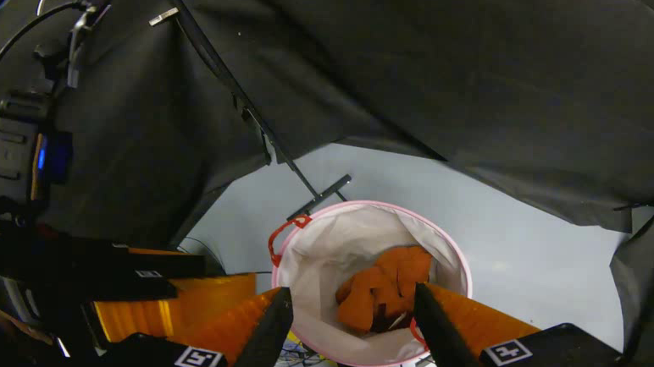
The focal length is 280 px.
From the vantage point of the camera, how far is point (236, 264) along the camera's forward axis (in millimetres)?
1229

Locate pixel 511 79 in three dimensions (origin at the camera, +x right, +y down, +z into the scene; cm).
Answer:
(41.5, -26.5, 46.6)

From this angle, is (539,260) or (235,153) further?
(235,153)

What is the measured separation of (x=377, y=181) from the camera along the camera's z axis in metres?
1.06

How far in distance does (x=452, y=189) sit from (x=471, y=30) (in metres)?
0.66

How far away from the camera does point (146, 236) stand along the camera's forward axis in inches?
44.11

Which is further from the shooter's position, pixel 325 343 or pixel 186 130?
pixel 186 130

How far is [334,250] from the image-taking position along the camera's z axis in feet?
2.23

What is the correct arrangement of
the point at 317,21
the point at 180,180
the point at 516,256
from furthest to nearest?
the point at 180,180
the point at 516,256
the point at 317,21

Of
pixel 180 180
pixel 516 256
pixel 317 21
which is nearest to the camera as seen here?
pixel 317 21

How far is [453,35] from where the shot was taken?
1.485 ft

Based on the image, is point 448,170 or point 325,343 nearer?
point 325,343

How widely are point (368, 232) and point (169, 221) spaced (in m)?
1.05

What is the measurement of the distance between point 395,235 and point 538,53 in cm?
58.5

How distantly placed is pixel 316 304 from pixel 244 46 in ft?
3.04

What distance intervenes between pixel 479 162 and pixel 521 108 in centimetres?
33.2

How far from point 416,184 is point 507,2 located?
0.79 m

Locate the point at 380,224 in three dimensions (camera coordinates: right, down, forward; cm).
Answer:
(12.3, 10.8, 60.6)

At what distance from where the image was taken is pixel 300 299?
57.1 centimetres

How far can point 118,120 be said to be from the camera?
697 mm

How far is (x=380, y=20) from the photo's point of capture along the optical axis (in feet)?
1.68

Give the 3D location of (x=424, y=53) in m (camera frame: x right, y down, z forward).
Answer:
(0.229, -0.351, 0.544)

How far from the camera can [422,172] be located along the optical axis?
99.9cm
